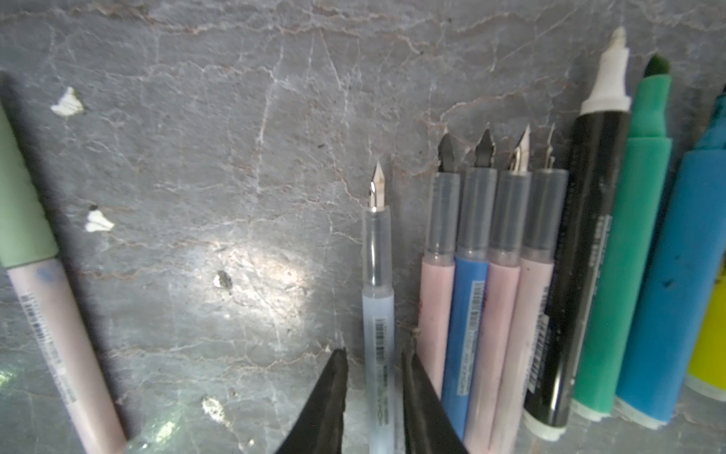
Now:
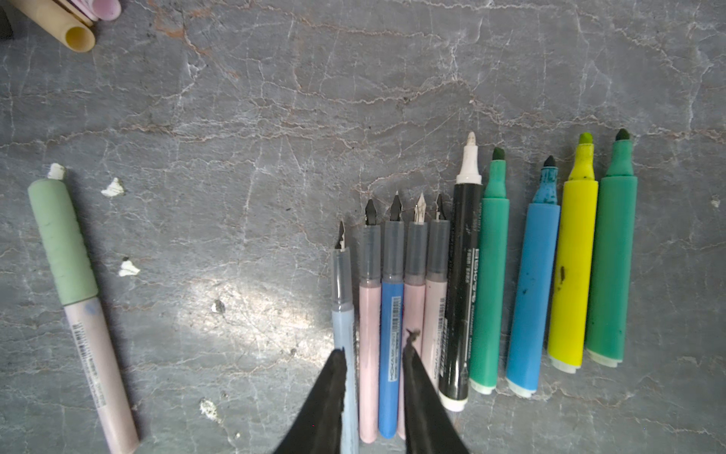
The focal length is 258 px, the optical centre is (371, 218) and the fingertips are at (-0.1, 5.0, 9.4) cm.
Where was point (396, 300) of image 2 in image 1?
[479, 287]
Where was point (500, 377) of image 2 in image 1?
[613, 398]
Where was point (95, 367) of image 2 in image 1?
[58, 352]
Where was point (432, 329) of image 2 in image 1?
[526, 329]
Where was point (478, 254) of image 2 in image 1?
[610, 224]
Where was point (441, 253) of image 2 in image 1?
[550, 221]
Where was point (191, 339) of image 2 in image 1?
[188, 320]
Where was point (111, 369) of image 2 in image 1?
[81, 355]
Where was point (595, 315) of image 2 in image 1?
out of view
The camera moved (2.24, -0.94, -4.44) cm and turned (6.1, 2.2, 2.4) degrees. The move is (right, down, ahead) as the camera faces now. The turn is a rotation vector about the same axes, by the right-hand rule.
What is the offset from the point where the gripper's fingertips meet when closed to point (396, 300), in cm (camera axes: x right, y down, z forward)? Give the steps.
Same point in image 1: (479, 287)
Lens distortion: small
Without the rotation = (479, 287) rotated by (-6.1, -2.2, -2.4) degrees = (474, 312)
Parallax in x = 474 - 396 = 78 px
Pixels from centre = 474 - 371 = 103 px
Depth = (focal length · move right - pixels from centre · move ahead) / parallax = (258 · 2.24 - 103 · (-4.44)) / 78 = (577.92 - (-457.32)) / 78 = 1035.24 / 78 = 13.3 cm
Right of the camera ≈ 1.3 cm
Down from the camera ≈ 4.0 cm
From the fingertips = (right, down, depth) - fingertips = (1.3, 4.0, 13.3) - (-0.1, 5.0, 9.4) = (1.4, -1.0, 3.9) cm
If I closed now, would that point be between the fingertips? no
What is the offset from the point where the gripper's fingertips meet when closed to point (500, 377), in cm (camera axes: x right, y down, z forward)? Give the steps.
Same point in image 1: (613, 398)
Lens distortion: small
Without the rotation = (613, 398) rotated by (-6.1, -2.2, -2.4) degrees = (622, 423)
Parallax in x = 622 - 500 = 122 px
Pixels from centre = 622 - 371 = 251 px
Depth = (focal length · move right - pixels from centre · move ahead) / parallax = (258 · 2.24 - 251 · (-4.44)) / 122 = (577.92 - (-1114.44)) / 122 = 1692.36 / 122 = 13.9 cm
Right of the camera ≈ 6.9 cm
Down from the camera ≈ 8.0 cm
From the fingertips = (right, down, depth) - fingertips = (6.9, 8.0, 13.9) - (-0.1, 5.0, 9.4) = (7.0, 3.0, 4.5) cm
If I closed now, would that point be between the fingertips? no
